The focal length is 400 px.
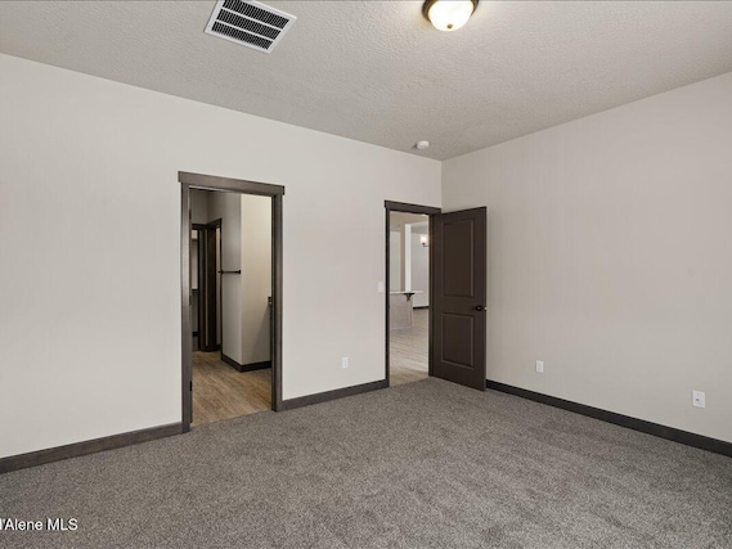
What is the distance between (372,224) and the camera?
4.56 meters

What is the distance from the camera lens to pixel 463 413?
3827 mm

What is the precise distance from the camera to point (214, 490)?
7.90ft

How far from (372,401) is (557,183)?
2864 mm

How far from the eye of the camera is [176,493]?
2375mm

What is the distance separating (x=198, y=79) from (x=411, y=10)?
5.48ft

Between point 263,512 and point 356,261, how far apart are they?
2.70 m

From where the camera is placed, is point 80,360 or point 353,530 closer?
point 353,530

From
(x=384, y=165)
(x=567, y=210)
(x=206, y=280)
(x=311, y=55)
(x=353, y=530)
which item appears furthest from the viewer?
(x=206, y=280)

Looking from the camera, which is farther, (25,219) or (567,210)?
(567,210)

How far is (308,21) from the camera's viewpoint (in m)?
2.29

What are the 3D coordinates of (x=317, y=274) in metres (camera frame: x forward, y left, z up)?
(4.12, 0.50, 0.00)

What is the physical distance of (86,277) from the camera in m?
2.87

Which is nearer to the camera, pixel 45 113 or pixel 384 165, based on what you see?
pixel 45 113

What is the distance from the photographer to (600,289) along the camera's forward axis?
3.72 metres

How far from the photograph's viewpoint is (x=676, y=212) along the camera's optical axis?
325 cm

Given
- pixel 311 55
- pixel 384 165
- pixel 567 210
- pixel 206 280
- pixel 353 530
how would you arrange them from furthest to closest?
pixel 206 280 > pixel 384 165 > pixel 567 210 > pixel 311 55 > pixel 353 530

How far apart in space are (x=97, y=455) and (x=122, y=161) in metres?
2.16

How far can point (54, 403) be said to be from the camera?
2762 mm

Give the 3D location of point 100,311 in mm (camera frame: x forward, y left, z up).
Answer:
(2925, 1949, -274)

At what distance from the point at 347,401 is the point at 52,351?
100 inches

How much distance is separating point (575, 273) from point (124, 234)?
12.9 ft

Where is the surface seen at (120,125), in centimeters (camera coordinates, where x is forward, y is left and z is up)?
(302, 186, 113)
